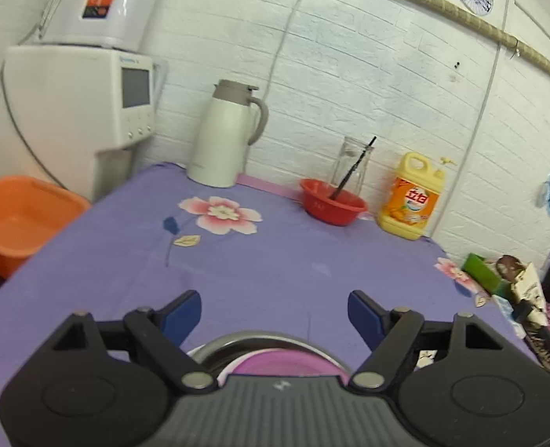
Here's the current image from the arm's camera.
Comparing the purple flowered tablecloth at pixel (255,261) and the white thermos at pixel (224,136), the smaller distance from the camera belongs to the purple flowered tablecloth.
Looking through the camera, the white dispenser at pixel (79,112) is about 505 mm away.
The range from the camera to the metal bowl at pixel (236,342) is 205 mm.
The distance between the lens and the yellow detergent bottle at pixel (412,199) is 733 mm.
